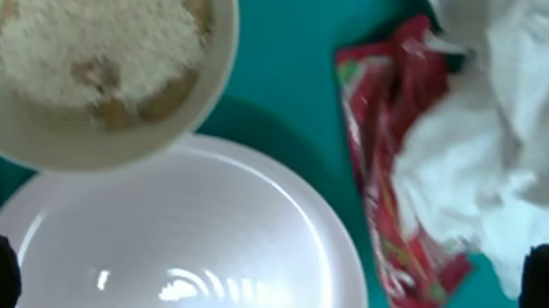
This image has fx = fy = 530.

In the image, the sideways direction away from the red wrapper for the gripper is left.
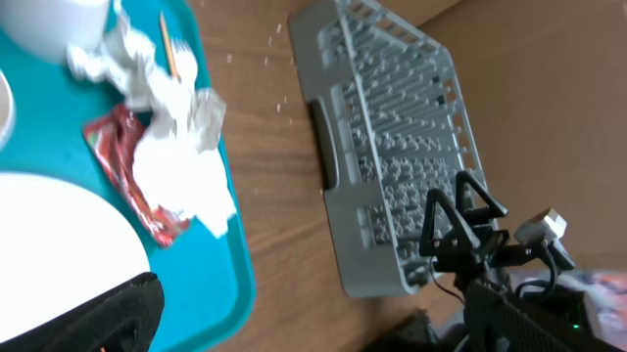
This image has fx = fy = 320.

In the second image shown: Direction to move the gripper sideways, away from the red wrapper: right.
